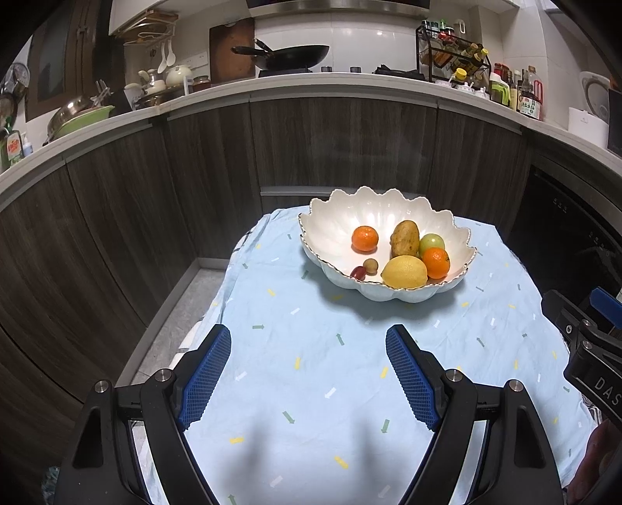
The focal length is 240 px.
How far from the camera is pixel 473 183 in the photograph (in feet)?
2.154

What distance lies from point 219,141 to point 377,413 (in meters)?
0.853

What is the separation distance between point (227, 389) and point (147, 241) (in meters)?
0.745

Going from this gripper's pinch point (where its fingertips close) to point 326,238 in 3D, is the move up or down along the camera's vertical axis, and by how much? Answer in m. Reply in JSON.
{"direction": "up", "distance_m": 0.080}

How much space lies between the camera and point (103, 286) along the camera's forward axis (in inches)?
20.70

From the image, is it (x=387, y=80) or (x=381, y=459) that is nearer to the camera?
(x=381, y=459)

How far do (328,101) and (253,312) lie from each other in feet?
2.074

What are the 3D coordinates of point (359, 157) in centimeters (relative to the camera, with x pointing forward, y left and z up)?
(69.2, -15.9, 34.1)

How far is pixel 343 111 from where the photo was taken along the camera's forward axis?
0.603 m

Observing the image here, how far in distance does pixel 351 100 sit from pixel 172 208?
0.781m

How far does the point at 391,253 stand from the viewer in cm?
39.5

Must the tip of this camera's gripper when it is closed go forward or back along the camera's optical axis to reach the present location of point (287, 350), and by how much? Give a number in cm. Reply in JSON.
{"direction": "forward", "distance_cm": 13.0}

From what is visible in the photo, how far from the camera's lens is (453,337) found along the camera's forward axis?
0.848 feet

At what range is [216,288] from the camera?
1.035 meters

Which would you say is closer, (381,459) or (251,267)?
(381,459)

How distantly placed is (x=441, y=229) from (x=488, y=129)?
53.0 cm

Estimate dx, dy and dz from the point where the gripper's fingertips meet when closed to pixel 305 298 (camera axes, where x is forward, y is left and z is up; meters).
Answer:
(0.196, 0.004, -0.011)

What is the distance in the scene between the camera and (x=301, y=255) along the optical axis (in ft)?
1.307

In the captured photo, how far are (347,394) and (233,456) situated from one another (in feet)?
0.430

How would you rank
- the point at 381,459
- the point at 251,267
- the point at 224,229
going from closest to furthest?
the point at 381,459
the point at 251,267
the point at 224,229

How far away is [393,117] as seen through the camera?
1.923 ft

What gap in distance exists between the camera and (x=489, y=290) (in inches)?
12.26

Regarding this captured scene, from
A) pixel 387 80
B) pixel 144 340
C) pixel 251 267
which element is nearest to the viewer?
pixel 251 267

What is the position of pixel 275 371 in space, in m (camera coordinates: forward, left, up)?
(0.239, 0.036, -0.116)

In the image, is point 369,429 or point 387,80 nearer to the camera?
point 369,429

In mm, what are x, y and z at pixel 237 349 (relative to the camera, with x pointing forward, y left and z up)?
(260, 84, -100)

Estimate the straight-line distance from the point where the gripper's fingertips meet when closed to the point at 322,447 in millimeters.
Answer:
141
